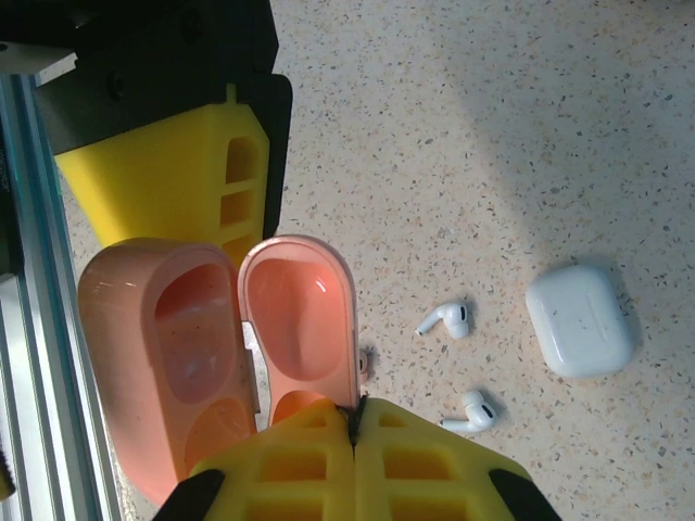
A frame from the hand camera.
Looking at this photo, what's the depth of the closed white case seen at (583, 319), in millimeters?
225 millimeters
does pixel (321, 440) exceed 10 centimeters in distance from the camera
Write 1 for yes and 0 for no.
0
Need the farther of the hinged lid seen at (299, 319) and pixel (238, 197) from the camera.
Pixel (238, 197)
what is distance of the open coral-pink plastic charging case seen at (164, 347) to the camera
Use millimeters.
81 millimeters
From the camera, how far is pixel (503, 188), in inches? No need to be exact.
11 inches
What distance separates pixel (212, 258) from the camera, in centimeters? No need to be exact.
8 centimeters
